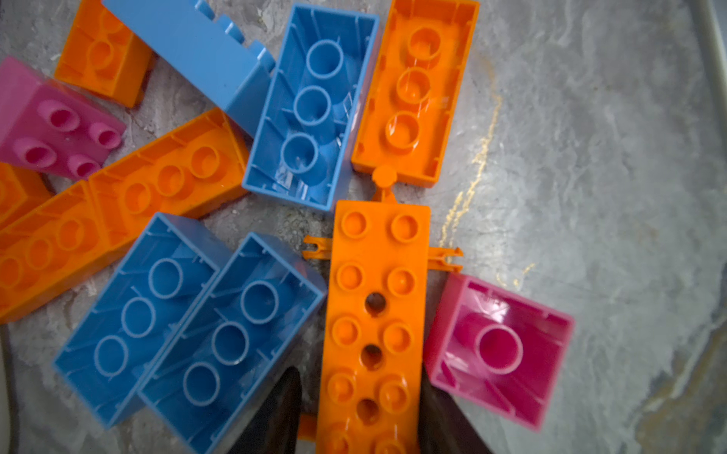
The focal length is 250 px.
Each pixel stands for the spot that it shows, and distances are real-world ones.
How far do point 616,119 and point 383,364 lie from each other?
0.121 metres

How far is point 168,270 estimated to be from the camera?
3.67 inches

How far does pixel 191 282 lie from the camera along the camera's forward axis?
92mm

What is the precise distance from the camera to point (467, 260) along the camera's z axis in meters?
0.099

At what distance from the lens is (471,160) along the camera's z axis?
0.101m

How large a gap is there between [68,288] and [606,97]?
9.29 inches

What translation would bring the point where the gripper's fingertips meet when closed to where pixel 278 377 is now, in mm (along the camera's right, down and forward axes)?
(-31, 4, 10)

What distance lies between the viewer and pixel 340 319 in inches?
3.05

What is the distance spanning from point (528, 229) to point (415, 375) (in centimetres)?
6.6

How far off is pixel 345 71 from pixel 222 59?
1.57 inches

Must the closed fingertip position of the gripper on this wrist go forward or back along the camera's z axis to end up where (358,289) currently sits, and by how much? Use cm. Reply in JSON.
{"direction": "back", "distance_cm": 1.7}

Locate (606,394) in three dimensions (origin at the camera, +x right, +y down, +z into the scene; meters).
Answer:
(0.089, 0.053, 0.090)

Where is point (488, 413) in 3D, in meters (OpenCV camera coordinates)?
(0.049, 0.062, 0.094)

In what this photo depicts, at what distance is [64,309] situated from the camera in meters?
0.119

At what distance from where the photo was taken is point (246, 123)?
0.299ft

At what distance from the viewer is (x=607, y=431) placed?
0.089 meters

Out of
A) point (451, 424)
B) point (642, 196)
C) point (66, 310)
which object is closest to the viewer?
point (451, 424)

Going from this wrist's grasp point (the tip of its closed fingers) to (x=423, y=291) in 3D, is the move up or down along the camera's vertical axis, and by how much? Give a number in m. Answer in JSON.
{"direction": "up", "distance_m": 0.035}

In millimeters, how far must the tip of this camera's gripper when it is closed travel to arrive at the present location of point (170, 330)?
72

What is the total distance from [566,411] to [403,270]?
0.079m

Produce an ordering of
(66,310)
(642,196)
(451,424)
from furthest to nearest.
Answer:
(66,310), (642,196), (451,424)

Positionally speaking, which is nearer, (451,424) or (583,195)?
(451,424)

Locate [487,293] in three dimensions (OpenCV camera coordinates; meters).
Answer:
(0.045, 0.019, 0.086)

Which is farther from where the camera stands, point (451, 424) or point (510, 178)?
point (510, 178)

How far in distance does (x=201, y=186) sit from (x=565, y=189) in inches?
5.66

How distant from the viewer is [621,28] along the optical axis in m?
0.099
